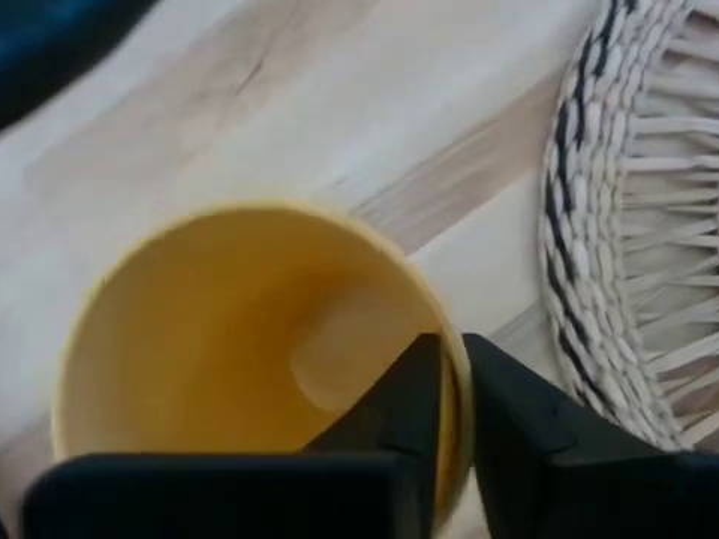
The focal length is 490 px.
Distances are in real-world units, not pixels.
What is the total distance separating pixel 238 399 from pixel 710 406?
0.17 metres

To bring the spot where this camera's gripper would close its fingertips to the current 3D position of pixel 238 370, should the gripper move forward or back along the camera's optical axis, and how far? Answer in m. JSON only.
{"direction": "forward", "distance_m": 0.041}

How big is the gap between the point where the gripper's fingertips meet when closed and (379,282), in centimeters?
5.5

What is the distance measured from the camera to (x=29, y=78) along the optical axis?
0.21 m

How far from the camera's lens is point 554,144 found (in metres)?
0.18

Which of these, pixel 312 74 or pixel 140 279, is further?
pixel 312 74

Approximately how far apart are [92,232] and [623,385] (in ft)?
0.70

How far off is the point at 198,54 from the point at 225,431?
15.1 cm

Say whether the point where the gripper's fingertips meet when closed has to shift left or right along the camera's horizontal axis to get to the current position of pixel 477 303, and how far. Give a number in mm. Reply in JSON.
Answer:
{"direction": "right", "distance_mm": 24}

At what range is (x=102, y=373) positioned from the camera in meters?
0.10

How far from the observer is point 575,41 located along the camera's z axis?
185 mm

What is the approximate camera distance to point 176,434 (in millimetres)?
120

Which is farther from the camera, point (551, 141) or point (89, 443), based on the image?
point (551, 141)

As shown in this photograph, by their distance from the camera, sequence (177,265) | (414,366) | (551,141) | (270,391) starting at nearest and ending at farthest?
(414,366) → (177,265) → (270,391) → (551,141)

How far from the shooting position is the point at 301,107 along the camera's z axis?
0.646 feet

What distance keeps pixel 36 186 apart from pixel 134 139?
43 millimetres

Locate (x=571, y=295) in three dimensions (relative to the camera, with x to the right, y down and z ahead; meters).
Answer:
(0.080, 0.010, 0.176)

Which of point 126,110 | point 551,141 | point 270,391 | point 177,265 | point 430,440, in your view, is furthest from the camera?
point 126,110

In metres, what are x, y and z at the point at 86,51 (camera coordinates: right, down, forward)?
(-0.111, -0.089, 0.209)

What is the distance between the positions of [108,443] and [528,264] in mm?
144

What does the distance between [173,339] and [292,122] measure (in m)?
0.11

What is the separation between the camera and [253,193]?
19.6 centimetres

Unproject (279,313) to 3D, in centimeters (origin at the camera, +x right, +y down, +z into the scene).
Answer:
(-2.5, 1.4, 15.7)

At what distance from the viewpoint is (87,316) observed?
0.10 metres

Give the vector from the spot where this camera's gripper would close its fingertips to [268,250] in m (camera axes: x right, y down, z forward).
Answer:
(-0.043, -0.025, 0.013)

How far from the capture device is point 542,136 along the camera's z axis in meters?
0.18

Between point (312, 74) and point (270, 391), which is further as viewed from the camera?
point (312, 74)
